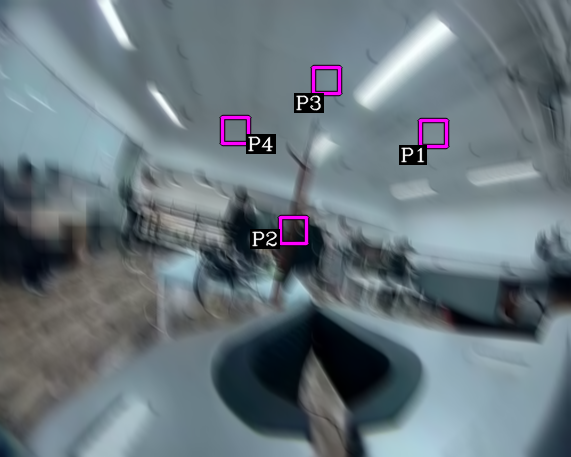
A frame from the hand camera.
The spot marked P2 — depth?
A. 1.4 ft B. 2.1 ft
B. 2.1 ft

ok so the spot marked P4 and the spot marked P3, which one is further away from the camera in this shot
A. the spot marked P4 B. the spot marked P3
A. the spot marked P4

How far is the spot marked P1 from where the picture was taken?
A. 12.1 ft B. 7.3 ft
B. 7.3 ft

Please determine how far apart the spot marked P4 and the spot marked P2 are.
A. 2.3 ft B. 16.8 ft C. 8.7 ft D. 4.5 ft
B. 16.8 ft

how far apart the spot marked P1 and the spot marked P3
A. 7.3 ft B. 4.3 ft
A. 7.3 ft

